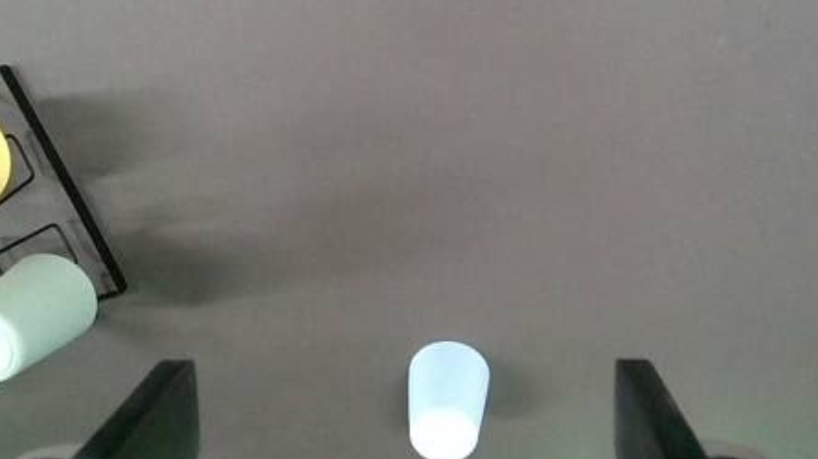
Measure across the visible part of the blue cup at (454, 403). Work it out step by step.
Physical span ≈ 6.9 cm
Opposite edges: (407, 403), (486, 403)
Apparent span = 486 - 407 = 79 px
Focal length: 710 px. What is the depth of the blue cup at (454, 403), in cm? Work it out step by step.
Depth = focal length · physical span / apparent span = 710 · 6.9 / 79 = 62.0 cm
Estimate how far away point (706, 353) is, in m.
0.654
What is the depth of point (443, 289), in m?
0.646
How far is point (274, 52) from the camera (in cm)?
57.9
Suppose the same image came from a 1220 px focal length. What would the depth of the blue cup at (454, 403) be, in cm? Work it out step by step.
Depth = focal length · physical span / apparent span = 1220 · 6.9 / 79 = 106.6 cm
